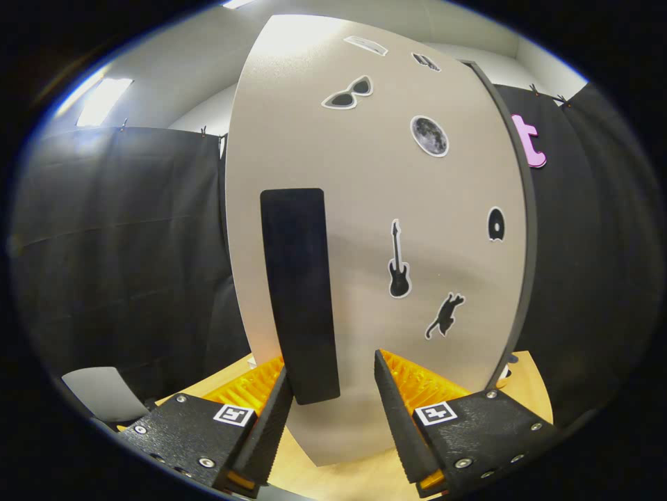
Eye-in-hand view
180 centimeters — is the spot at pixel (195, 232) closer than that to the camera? Yes
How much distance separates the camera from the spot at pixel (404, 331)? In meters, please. 0.151 meters
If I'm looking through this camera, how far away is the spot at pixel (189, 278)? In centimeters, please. 88.0 centimeters
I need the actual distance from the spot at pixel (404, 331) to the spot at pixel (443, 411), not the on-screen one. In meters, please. 0.097 meters
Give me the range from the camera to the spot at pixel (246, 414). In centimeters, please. 5.9 centimeters
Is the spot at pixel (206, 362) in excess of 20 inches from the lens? Yes
